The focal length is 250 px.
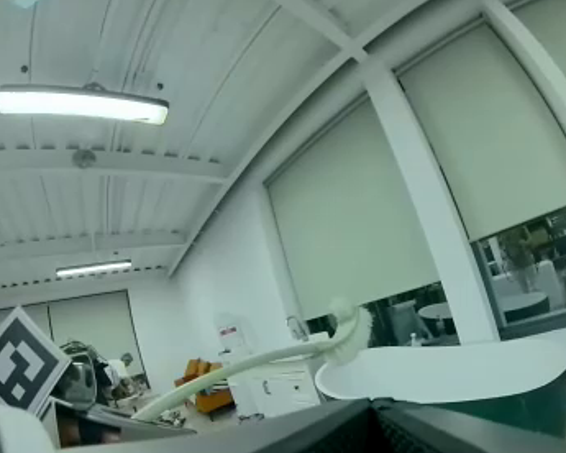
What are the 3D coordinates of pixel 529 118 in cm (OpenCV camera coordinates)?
(130.1, -71.5, 94.5)

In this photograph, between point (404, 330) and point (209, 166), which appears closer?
point (404, 330)

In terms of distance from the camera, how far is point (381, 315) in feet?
6.219

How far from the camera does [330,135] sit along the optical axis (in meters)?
2.206

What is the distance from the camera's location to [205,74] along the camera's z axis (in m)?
1.945

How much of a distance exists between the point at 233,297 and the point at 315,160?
2044 millimetres

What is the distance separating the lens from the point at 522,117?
0.978 meters

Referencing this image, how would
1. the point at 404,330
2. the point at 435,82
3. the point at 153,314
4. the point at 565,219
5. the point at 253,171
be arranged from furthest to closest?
the point at 153,314, the point at 253,171, the point at 404,330, the point at 435,82, the point at 565,219

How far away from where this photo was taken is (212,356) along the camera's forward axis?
426.0 cm

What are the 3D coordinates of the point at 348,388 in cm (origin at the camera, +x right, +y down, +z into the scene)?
(32.2, 90.4, 117.4)

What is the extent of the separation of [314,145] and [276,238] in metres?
1.016

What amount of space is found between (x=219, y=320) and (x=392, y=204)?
2.542 m

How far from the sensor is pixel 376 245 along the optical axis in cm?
174.5

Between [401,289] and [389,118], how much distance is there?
119.8 cm

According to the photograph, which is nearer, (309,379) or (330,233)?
(309,379)

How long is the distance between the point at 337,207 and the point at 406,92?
105.2 cm

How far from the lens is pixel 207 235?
4.047 meters

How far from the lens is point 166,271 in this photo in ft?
19.571

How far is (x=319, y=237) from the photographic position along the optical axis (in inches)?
88.32

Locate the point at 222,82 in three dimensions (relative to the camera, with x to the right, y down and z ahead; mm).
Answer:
(-535, -1156, 2032)

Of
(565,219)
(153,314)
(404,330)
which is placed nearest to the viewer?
(565,219)

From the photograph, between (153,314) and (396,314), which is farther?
(153,314)

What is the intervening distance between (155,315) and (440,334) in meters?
5.738
